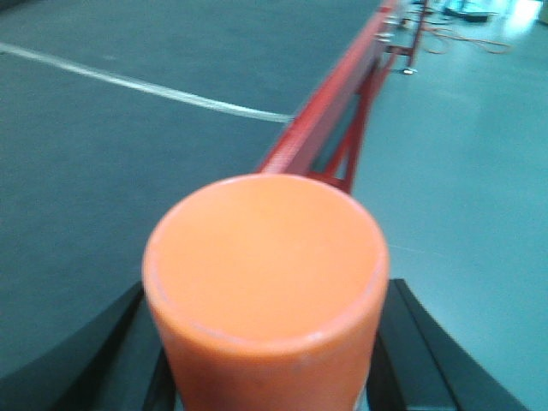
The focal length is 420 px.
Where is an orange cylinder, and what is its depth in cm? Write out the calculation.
Position in the image: (265, 265)
Edges: (145, 292), (385, 292)
Apparent span = 385 − 145 = 240 px
Physical span ≈ 4.6 cm
Distance from the camera = focal length × physical span / apparent span = 420 × 4.6 / 240 = 8.0 cm
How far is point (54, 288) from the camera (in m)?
0.417
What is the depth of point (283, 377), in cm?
7.3
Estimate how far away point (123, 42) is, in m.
0.974
